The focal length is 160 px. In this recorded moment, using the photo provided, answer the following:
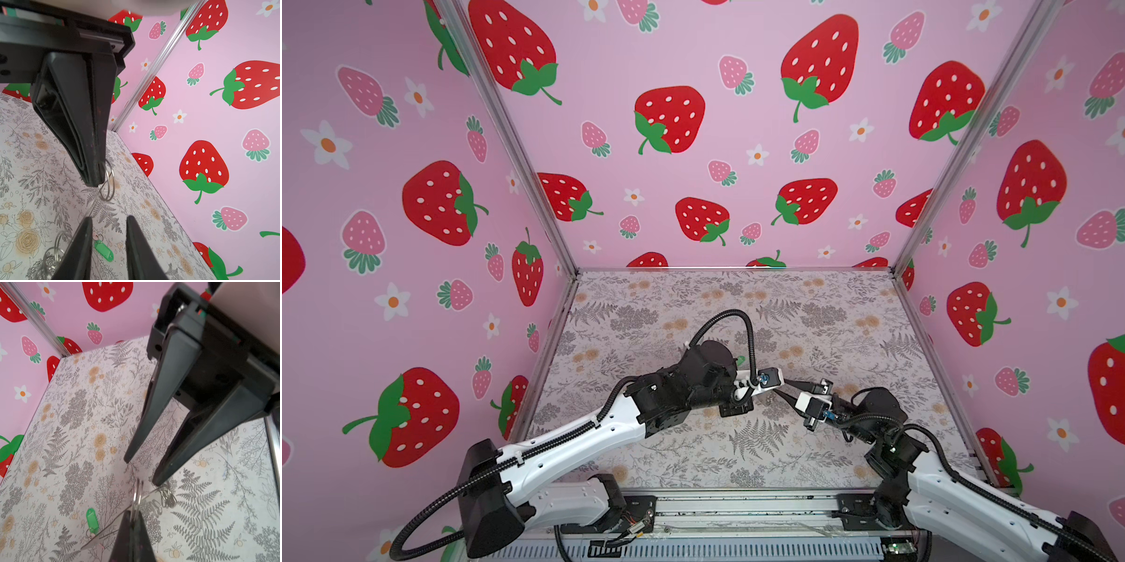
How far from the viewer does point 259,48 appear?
642 millimetres

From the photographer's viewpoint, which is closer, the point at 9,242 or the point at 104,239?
the point at 9,242

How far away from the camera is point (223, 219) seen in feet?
1.950

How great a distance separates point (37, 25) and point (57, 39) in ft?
0.035

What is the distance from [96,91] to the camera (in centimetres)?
9.5

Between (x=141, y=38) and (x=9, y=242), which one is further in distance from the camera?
(x=141, y=38)

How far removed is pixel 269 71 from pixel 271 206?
1.324ft

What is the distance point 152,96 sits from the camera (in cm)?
88.4

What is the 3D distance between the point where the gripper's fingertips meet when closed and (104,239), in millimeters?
311

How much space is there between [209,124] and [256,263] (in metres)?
0.423

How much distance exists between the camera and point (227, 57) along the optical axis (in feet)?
2.292

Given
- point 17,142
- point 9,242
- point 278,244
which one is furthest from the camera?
point 278,244

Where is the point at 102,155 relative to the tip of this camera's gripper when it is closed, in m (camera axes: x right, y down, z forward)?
(-0.005, -0.039, 0.009)

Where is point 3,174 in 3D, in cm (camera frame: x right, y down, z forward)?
(-28.9, 7.1, 28.7)

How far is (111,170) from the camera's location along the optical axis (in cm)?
57.7

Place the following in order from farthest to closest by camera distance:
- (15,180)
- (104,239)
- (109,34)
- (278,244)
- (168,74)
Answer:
(168,74), (278,244), (104,239), (15,180), (109,34)

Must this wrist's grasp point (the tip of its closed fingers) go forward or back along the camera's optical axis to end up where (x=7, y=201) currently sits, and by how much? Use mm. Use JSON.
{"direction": "forward", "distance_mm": 166}

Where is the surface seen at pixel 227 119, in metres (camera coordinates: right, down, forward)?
(0.311, -0.071, 0.656)

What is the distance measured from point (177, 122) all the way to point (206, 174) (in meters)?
0.238

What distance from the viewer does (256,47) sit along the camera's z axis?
648 millimetres

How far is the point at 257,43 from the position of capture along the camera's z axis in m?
0.649

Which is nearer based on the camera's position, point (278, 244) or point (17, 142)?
point (17, 142)

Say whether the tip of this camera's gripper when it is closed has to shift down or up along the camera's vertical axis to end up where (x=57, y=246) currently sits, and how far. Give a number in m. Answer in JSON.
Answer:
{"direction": "down", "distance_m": 0.136}

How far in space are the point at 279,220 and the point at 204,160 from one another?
24.0 cm

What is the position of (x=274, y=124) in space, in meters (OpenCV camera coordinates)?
(0.406, -0.046, 0.578)

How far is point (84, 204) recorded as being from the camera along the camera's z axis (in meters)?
0.383

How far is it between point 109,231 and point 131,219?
342 mm
